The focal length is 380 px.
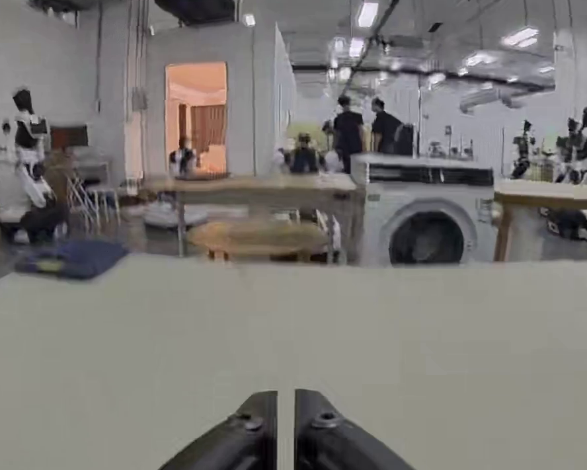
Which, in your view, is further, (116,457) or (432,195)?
(432,195)

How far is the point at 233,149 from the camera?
247.19 inches

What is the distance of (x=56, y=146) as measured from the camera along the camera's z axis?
4379 millimetres

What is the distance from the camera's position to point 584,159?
347.1cm

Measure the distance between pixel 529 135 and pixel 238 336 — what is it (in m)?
6.908

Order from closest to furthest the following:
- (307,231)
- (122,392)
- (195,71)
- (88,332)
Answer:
(122,392), (88,332), (307,231), (195,71)

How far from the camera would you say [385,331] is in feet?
2.192

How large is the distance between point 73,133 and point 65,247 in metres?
4.746

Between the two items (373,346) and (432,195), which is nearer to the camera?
(373,346)

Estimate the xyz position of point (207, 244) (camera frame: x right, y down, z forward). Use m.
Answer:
(-0.408, 0.048, 1.765)

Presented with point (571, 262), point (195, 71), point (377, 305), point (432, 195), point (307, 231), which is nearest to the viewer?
point (377, 305)

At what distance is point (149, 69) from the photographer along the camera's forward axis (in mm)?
5955

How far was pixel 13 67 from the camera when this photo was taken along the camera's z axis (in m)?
3.740

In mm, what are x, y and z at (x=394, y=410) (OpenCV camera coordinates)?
(133, 229, 448)

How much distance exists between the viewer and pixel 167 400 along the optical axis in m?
0.450

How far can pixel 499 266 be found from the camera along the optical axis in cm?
106.3

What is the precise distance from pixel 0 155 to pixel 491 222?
13.079ft

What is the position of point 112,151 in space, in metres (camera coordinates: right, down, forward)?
(-2.920, -1.347, 5.540)

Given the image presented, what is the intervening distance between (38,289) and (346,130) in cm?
419.5

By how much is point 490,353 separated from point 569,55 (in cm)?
719.2

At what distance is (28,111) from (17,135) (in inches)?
10.93

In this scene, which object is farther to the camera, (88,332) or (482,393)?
(88,332)

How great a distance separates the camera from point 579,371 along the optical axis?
0.487 meters
